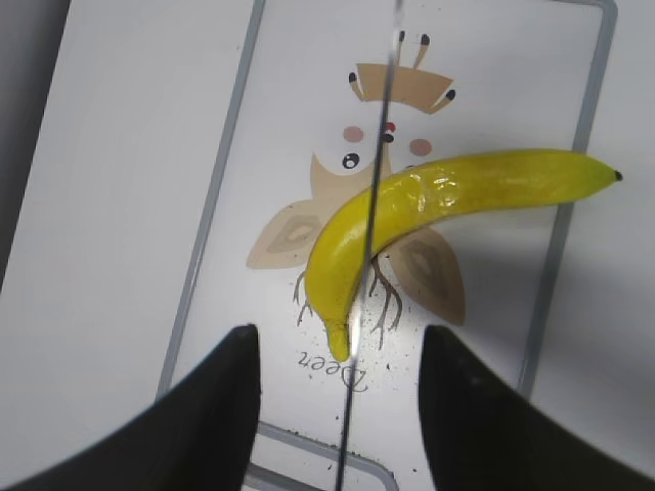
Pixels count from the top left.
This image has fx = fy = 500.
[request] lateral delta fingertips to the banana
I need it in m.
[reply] It comes to 0.102 metres to the right.
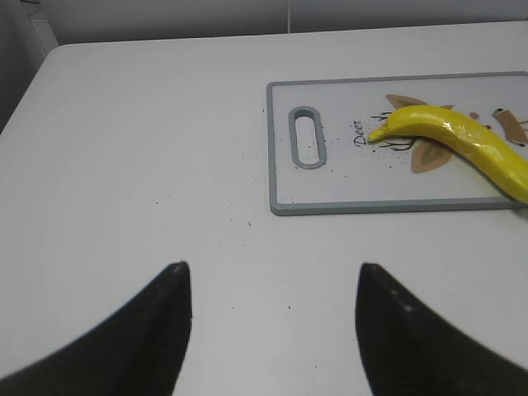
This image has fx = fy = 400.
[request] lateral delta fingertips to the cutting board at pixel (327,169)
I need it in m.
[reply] It comes to 0.065 metres to the right.
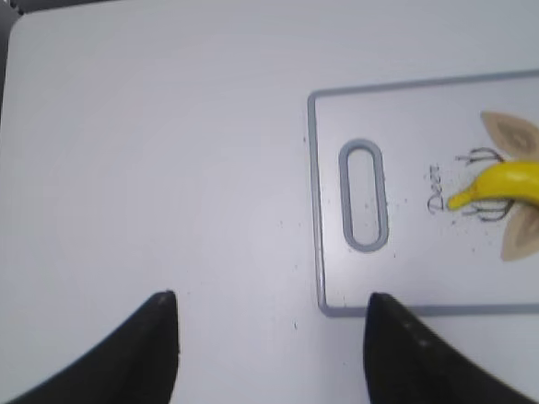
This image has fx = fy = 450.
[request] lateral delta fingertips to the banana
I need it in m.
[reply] It comes to 0.214 metres to the right.
